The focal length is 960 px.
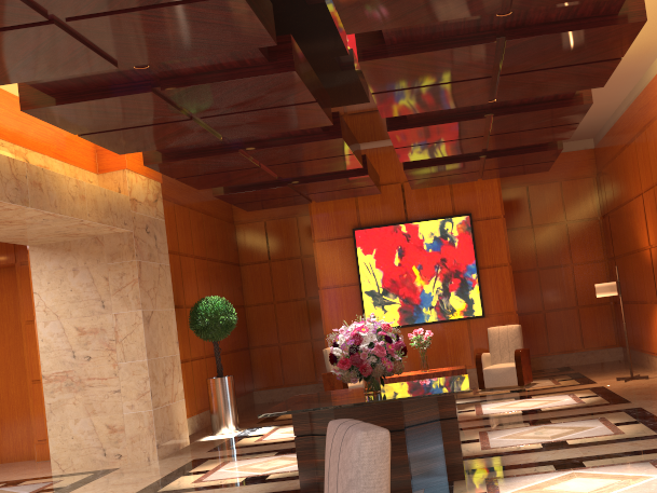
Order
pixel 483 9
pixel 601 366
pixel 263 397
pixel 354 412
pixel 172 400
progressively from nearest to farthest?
pixel 483 9 < pixel 354 412 < pixel 172 400 < pixel 601 366 < pixel 263 397

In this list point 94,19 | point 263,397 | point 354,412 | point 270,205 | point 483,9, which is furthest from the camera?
point 263,397

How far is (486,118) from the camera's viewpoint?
392 inches

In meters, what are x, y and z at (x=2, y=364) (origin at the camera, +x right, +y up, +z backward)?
(-4.49, -1.63, -13.50)

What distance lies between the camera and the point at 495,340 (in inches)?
593

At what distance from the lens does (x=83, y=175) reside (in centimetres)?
1127

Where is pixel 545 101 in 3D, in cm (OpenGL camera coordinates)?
(226, 151, -987)

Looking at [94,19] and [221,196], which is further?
[221,196]

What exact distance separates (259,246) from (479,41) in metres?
11.7

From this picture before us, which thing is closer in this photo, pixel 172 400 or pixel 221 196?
pixel 172 400

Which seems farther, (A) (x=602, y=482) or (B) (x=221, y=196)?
(B) (x=221, y=196)

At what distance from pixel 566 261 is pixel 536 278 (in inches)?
25.5

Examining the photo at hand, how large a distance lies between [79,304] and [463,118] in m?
5.13

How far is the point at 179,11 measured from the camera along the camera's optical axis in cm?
569

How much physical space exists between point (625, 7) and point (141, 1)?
11.8ft

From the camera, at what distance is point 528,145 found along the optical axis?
1261 centimetres

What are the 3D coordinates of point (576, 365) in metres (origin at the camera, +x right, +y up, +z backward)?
(4.62, -2.21, -17.53)

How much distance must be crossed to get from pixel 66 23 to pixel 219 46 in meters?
1.07

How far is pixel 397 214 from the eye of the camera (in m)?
15.9

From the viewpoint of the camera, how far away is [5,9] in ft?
17.6

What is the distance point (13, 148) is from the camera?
9.56m

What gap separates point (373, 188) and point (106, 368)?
4.94 m

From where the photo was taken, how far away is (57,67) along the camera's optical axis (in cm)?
654
